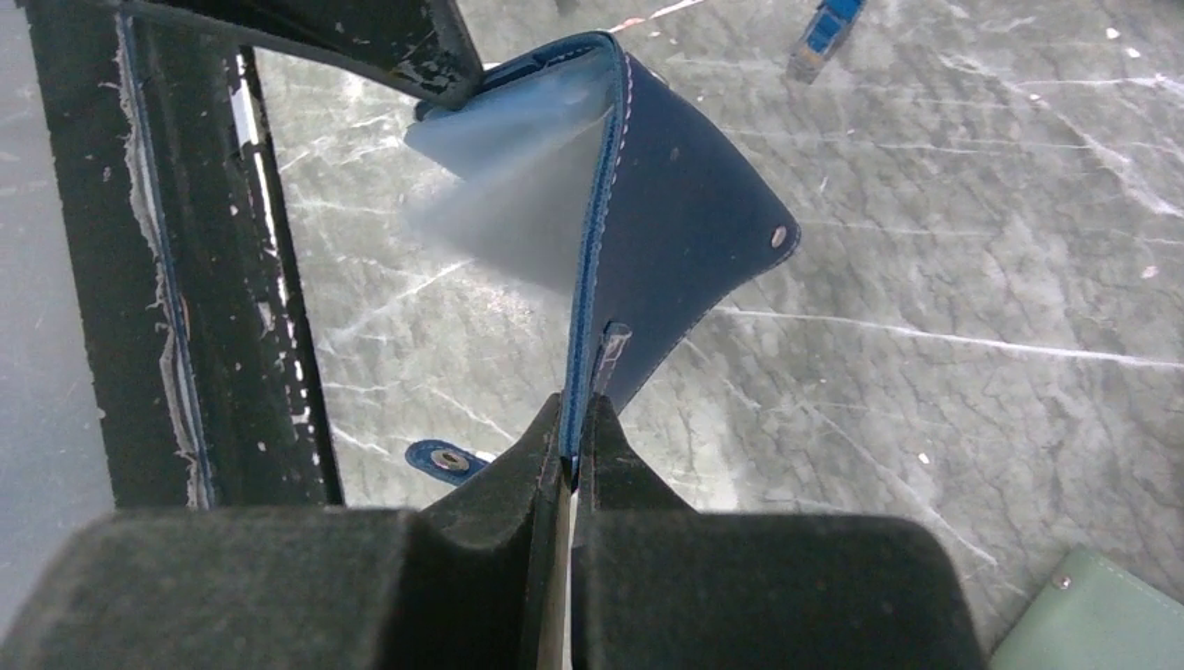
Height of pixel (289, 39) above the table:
15.3 centimeters
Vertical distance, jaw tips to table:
11.2 centimeters
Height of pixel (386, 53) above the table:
14.3 centimeters
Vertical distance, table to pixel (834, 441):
0.0 centimeters
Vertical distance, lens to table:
25.8 centimeters
